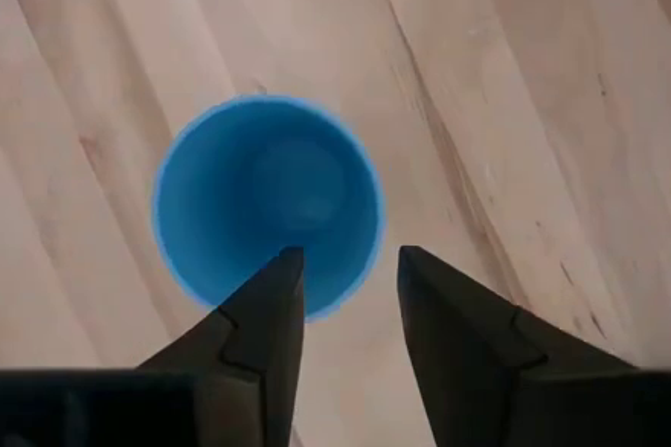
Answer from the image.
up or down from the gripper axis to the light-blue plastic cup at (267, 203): down
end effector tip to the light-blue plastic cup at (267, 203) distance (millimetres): 164
